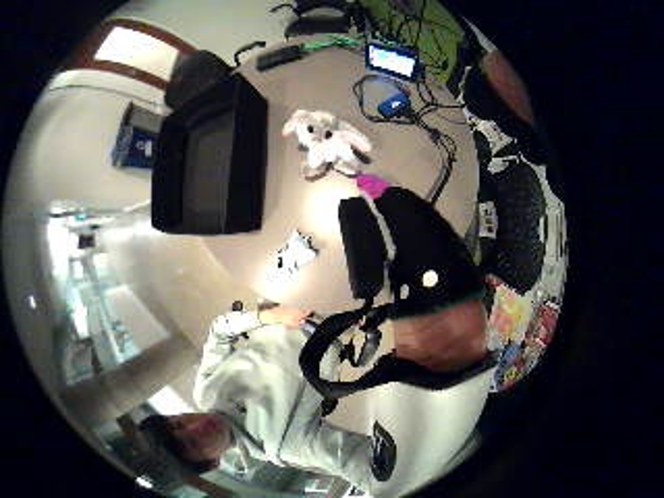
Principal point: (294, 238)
The distance from the camera to the surface at (x=256, y=368) is four hundred two millimetres.
The estimated distance from the surface at (x=256, y=368) to the surface at (x=281, y=372) is seventy-eight millimetres.
Of the surface at (x=183, y=185) and the surface at (x=250, y=266), the one nearer the lens is the surface at (x=250, y=266).
Straight-line distance, the surface at (x=183, y=185) to the surface at (x=324, y=108): five hundred sixty-two millimetres.
Relative to the camera, the surface at (x=281, y=372) sits at a depth of three hundred ninety-four millimetres.
